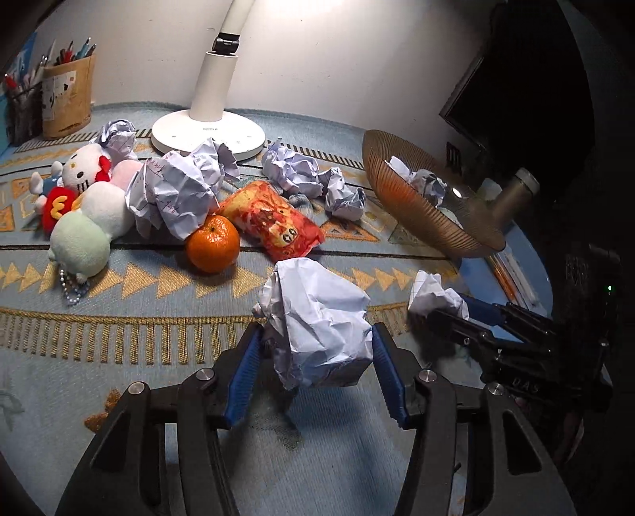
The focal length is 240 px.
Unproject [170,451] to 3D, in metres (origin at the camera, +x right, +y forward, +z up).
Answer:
(-0.076, 0.082, -0.098)

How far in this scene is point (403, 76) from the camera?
0.338 metres

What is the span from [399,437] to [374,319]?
0.099 meters

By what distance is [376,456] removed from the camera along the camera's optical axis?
4.76 inches

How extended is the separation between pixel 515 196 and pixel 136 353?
673 mm

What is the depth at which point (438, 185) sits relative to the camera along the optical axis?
0.302m

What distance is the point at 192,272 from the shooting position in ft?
0.512

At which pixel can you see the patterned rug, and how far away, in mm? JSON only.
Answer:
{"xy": [119, 318], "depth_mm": 113}

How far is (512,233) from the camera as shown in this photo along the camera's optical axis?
472 millimetres

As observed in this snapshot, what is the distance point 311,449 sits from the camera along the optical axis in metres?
0.114

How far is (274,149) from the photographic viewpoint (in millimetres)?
243

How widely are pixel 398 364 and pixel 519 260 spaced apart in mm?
605

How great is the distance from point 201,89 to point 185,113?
0.053 metres

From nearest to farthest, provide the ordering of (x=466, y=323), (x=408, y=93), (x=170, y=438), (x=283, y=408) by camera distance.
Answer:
(x=170, y=438) → (x=283, y=408) → (x=466, y=323) → (x=408, y=93)

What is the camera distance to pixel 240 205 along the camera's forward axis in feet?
0.595

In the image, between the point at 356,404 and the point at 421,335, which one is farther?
the point at 421,335

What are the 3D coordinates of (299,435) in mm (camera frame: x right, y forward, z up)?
(-9, 117, -100)

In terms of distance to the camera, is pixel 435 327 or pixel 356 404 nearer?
pixel 356 404
